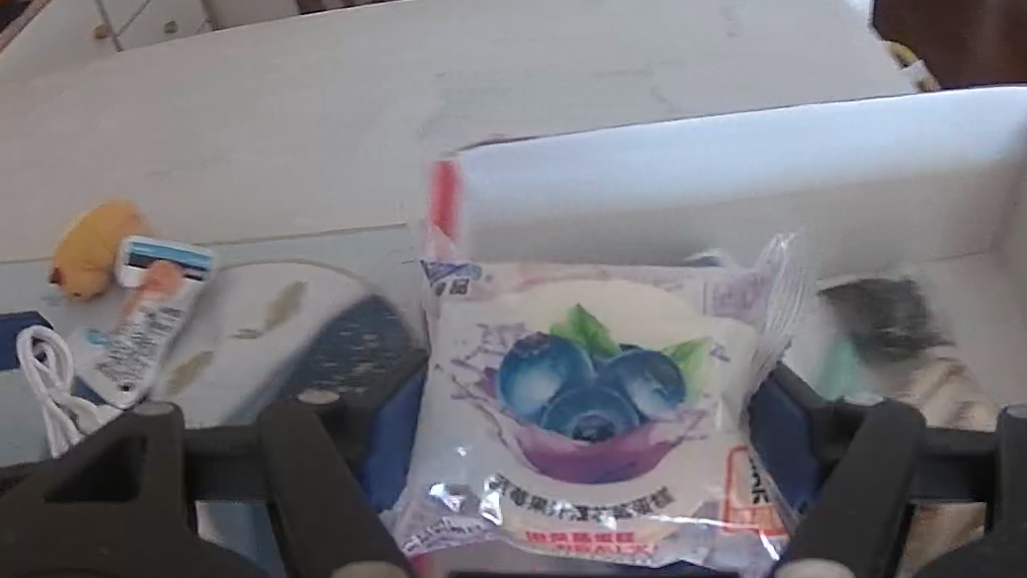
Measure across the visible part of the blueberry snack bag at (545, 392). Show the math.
Real size ~ 5.2 cm
Edges: (427, 385), (746, 406)
Size in pixels = sqrt((746 - 427)**2 + (406 - 385)**2) = 320 px
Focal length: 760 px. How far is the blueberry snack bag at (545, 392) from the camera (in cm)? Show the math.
Distance = focal length * real size / size in pixels = 760 * 5.2 / 320 = 12.3 cm
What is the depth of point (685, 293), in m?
0.126
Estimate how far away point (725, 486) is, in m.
0.110
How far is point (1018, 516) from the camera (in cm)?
6.0
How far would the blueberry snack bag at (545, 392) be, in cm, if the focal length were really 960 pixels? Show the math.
Distance = focal length * real size / size in pixels = 960 * 5.2 / 320 = 15.6 cm
